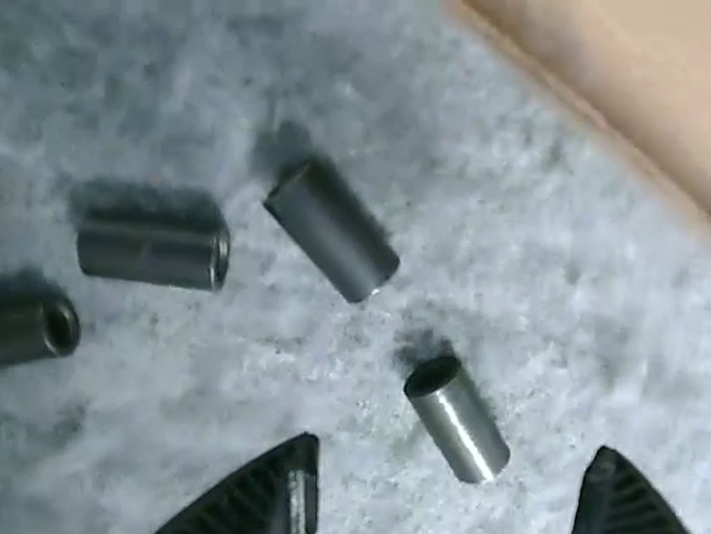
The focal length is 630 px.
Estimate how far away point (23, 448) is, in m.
0.196
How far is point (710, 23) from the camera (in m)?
0.142
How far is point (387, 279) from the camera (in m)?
0.157
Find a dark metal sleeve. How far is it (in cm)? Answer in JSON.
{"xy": [313, 202], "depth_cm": 14.9}
